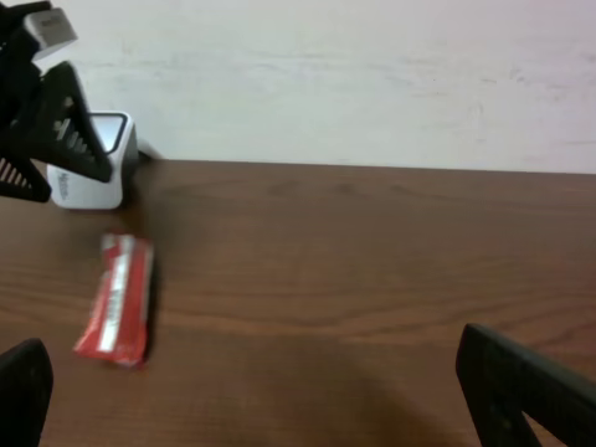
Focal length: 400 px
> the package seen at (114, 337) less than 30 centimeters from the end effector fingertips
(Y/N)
Y
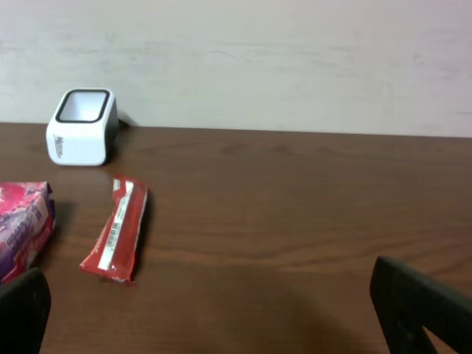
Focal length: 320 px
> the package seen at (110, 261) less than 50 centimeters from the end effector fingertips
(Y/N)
Y
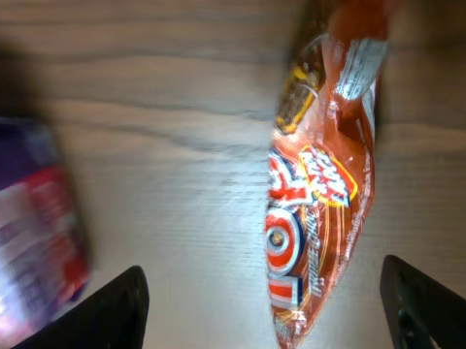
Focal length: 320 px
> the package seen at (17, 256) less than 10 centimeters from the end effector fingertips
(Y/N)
N
